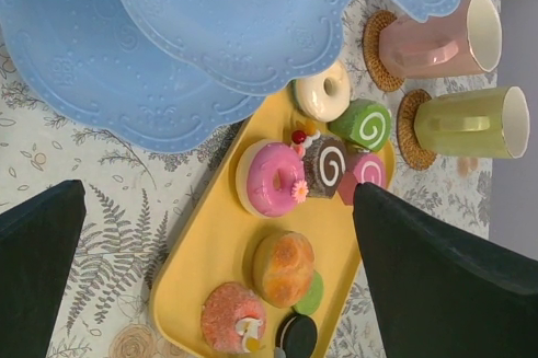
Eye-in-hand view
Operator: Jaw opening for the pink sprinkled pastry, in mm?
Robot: It measures about 55 mm.
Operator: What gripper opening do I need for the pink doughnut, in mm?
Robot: 62 mm
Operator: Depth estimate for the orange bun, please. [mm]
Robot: Around 403 mm.
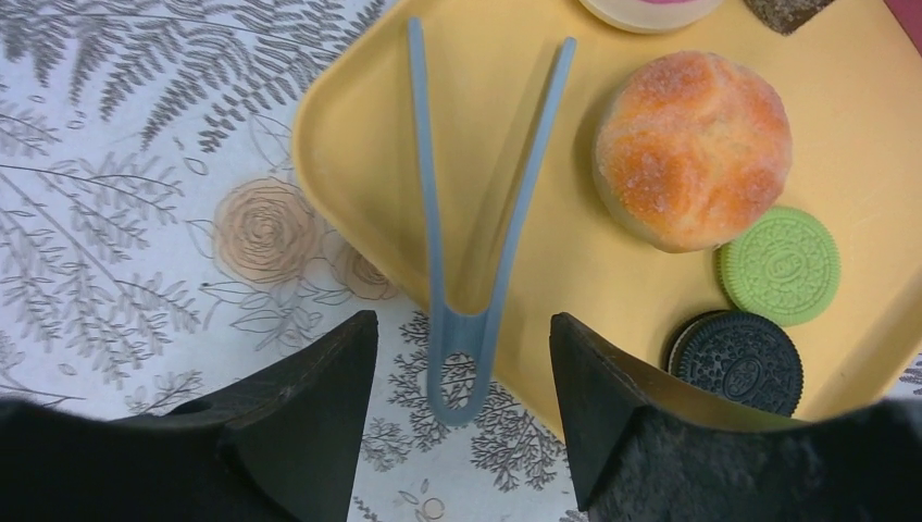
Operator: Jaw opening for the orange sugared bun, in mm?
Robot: It measures about 60 mm.
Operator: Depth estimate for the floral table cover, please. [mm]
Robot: Around 169 mm.
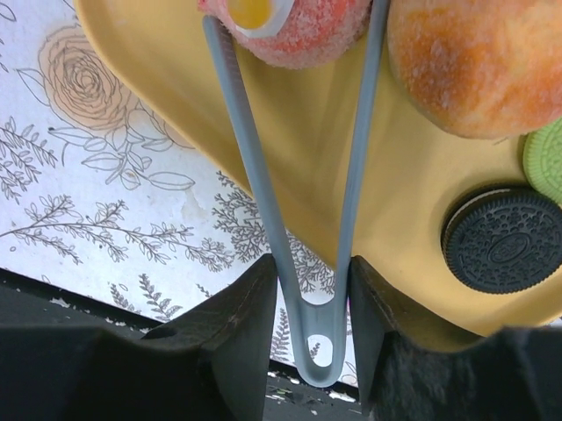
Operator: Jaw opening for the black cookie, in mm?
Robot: It measures about 45 mm.
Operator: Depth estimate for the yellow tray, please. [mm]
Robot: Around 140 mm.
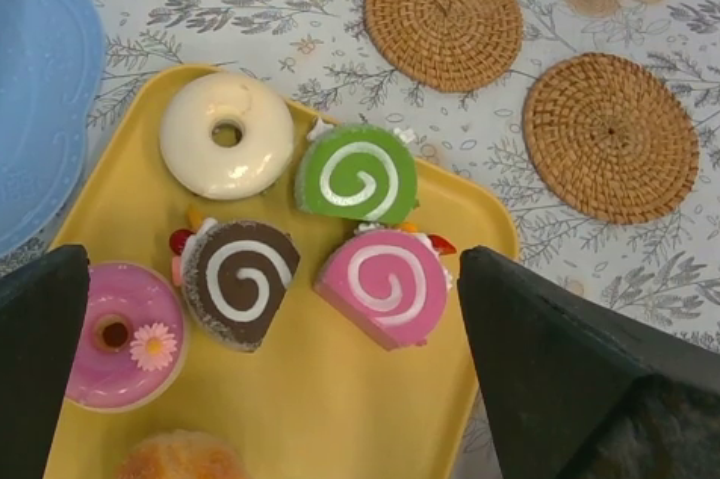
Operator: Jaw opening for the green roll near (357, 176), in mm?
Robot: It measures about 57 mm.
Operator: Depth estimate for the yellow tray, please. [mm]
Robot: Around 324 mm.
